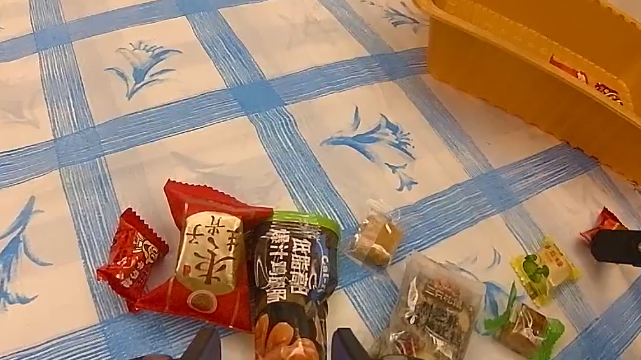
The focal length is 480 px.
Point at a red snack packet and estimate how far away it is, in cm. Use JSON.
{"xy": [207, 285], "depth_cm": 19.8}
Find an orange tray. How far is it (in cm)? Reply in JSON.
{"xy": [507, 16], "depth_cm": 40.7}
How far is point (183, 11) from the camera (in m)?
0.336
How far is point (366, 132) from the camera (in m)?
0.289
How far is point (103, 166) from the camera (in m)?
0.250
